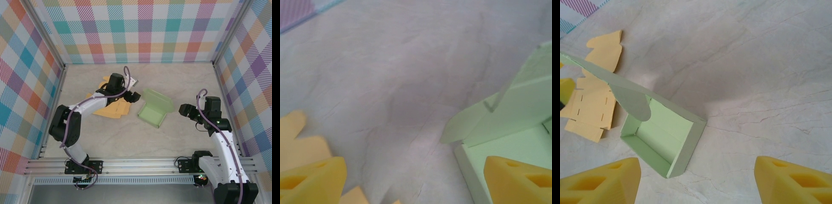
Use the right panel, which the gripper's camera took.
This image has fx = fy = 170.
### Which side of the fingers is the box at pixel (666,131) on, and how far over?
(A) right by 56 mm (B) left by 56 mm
B

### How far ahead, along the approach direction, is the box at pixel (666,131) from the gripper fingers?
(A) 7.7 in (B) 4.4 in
A

